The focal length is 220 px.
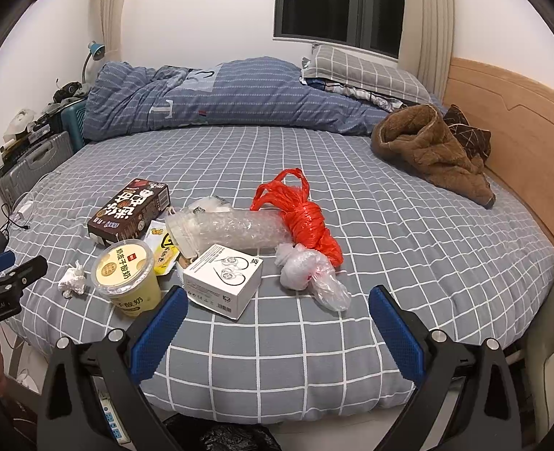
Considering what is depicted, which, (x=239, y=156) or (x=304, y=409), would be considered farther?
(x=239, y=156)

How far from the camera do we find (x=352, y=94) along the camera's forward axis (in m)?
0.839

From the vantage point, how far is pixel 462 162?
53.9 cm

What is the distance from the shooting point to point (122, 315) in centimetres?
21.9

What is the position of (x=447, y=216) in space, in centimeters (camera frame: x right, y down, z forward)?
(40.0, -2.3, 41.2)

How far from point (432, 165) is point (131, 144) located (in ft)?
3.660

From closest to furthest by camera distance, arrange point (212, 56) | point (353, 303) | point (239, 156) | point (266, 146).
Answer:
point (353, 303)
point (239, 156)
point (266, 146)
point (212, 56)

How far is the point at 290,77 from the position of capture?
80.7cm

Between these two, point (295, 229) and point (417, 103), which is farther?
point (417, 103)

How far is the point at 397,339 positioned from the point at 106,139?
1.258 meters

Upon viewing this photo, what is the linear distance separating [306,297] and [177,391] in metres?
0.192

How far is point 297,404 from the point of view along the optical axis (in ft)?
0.591

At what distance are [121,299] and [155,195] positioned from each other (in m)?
0.216

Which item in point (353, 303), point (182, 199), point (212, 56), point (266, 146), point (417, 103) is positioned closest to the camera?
point (353, 303)

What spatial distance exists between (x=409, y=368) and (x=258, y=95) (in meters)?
0.941

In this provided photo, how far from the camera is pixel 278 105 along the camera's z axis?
0.815 metres

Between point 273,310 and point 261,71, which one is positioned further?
point 261,71

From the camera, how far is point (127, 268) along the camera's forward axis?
0.206m

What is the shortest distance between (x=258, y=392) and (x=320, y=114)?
928 millimetres

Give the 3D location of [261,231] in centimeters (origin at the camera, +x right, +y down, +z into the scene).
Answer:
(-2.2, 0.8, 31.3)

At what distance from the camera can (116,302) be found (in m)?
0.192

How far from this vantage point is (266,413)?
0.174 meters

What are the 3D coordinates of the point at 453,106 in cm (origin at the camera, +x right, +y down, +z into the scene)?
(93.3, -63.4, 77.1)
